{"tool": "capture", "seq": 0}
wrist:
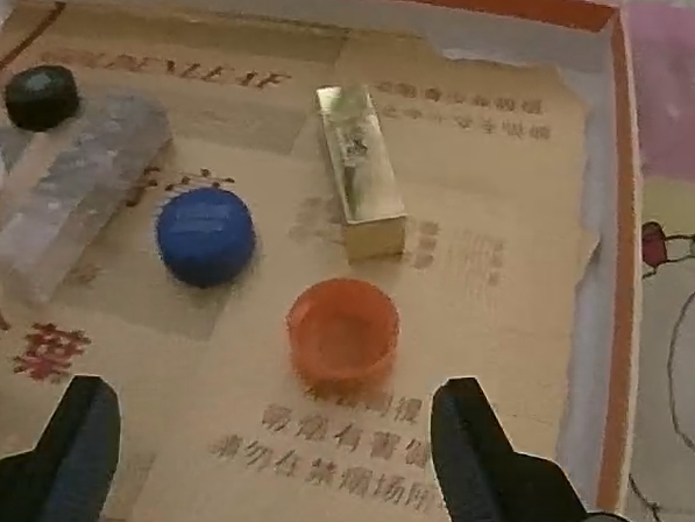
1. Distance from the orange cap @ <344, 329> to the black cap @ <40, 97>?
~151 mm
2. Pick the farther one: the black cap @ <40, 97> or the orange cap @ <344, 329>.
the black cap
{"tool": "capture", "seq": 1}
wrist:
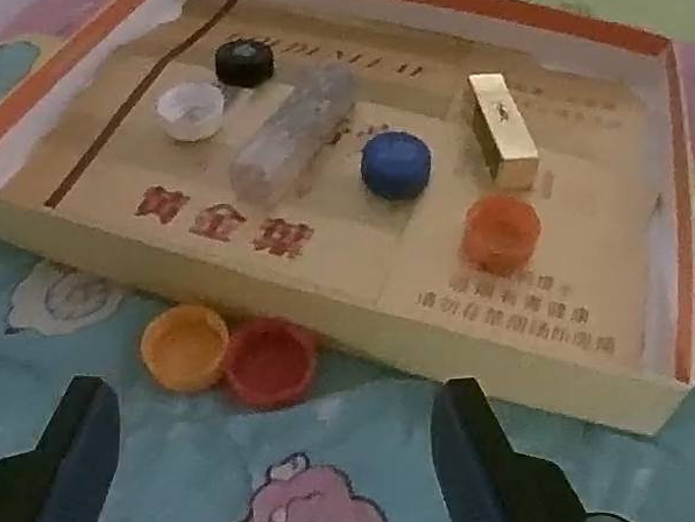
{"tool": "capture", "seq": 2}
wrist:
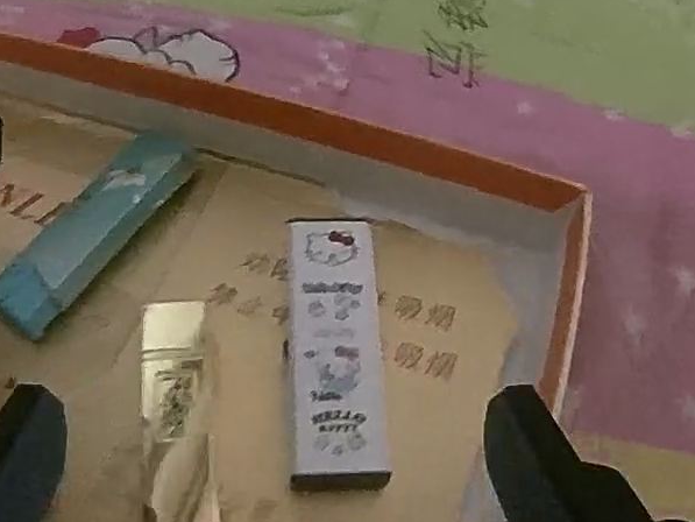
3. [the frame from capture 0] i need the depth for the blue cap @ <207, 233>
~213 mm
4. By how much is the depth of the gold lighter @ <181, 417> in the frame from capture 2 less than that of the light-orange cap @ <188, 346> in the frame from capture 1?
82 mm
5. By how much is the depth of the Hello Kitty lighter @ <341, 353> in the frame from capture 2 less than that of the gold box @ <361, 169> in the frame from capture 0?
35 mm
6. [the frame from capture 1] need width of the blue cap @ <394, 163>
~30 mm
